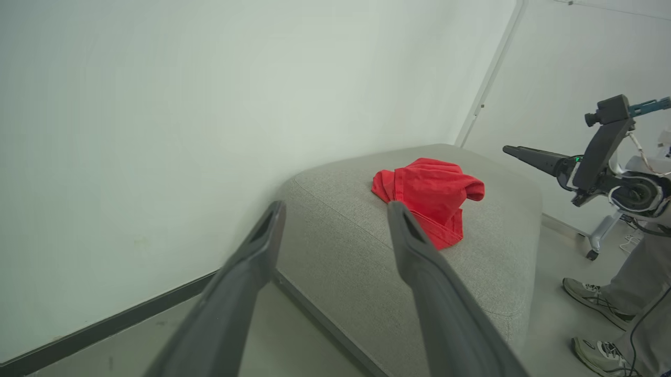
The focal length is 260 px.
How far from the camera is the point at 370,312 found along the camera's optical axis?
47.4 cm

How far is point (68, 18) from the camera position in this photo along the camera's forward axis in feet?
0.850

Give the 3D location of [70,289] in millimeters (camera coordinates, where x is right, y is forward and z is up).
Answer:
(-454, 405, -148)

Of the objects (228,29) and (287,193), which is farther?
(287,193)

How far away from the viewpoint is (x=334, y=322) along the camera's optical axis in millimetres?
539

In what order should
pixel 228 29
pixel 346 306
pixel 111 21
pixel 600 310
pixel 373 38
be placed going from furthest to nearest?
pixel 600 310 > pixel 373 38 > pixel 346 306 > pixel 228 29 > pixel 111 21

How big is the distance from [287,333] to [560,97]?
6.154 feet

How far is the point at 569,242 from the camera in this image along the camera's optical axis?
1.553 m

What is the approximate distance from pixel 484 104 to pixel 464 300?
1.937m

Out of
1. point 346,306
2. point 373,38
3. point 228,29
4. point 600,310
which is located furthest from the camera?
point 600,310

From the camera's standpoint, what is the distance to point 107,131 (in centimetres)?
34.4

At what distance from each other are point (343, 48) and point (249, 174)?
0.370 m

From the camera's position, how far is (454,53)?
1071 mm

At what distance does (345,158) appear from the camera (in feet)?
2.735

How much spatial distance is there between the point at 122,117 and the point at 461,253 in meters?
0.585

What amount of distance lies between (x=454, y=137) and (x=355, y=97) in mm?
1299

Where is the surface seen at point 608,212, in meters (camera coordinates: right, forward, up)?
(1.641, 1.452, -0.058)

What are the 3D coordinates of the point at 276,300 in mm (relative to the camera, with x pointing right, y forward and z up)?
(-162, 679, -263)

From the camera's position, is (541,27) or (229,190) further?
(541,27)

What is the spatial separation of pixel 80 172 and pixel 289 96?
38.2 cm

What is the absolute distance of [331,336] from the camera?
63.7 centimetres

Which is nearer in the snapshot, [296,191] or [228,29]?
[228,29]

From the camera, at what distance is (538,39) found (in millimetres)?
1398
